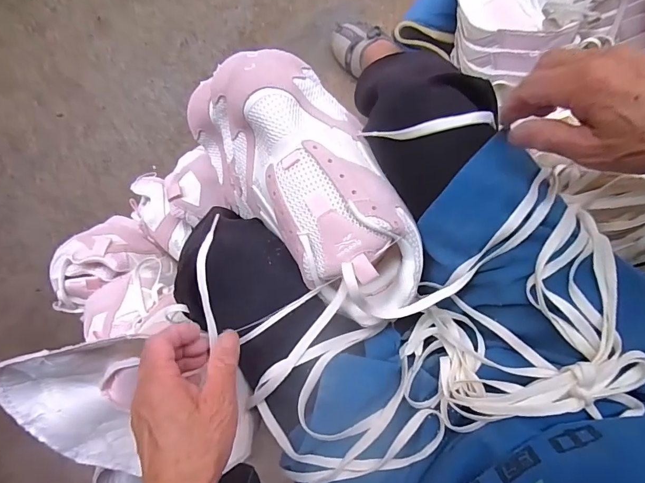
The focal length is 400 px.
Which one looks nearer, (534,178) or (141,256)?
(534,178)

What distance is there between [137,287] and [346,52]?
0.531 m

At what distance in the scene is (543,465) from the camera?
0.822 feet

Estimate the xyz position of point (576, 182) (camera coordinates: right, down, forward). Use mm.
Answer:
(268, -62, 422)

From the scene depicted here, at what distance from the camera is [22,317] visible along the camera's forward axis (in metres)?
0.871

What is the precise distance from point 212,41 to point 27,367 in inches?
27.09

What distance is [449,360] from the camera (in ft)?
1.117

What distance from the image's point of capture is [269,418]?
0.341 metres

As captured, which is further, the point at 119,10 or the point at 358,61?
the point at 119,10

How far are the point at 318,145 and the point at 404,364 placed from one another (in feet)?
0.684

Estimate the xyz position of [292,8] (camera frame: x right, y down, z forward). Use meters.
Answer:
(-0.057, -0.449, 0.782)

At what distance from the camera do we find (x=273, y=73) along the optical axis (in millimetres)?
344

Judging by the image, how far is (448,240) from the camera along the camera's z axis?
33.7cm

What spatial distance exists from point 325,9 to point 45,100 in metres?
0.607

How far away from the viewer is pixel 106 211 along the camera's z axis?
32.80 inches

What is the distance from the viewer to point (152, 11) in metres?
0.813

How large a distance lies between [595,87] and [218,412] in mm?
309

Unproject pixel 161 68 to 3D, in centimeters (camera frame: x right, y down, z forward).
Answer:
(-31.8, -34.2, 80.1)

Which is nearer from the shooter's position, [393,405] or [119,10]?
[393,405]

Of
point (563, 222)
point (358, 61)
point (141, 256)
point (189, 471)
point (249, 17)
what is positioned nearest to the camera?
point (189, 471)

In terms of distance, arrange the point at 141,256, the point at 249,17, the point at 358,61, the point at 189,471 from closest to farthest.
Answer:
1. the point at 189,471
2. the point at 141,256
3. the point at 358,61
4. the point at 249,17

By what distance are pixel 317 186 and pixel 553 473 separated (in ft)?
0.827

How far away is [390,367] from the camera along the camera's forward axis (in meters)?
0.350
